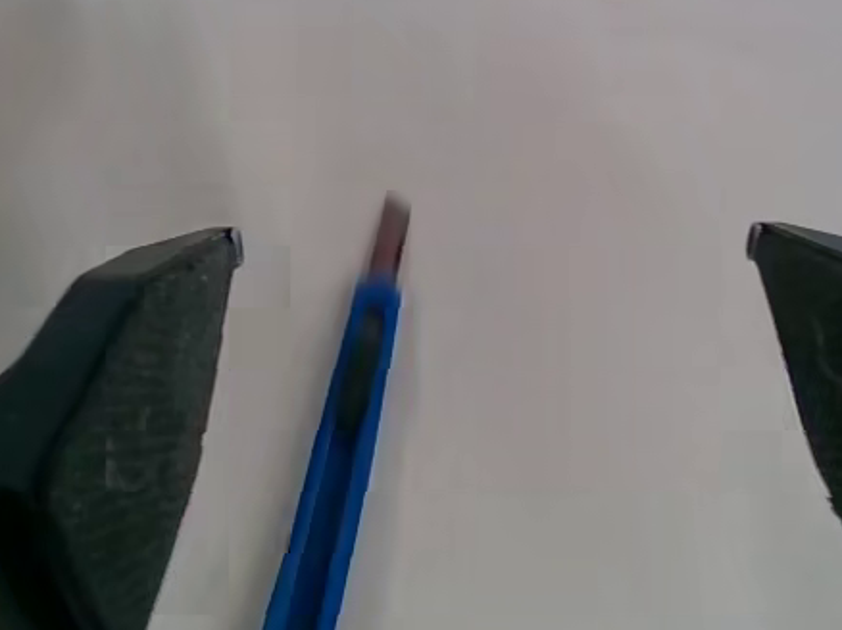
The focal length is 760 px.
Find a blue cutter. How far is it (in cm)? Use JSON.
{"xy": [306, 600], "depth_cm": 16.7}
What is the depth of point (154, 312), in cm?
7.6
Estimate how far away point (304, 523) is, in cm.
17.8
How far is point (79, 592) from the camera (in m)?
0.060
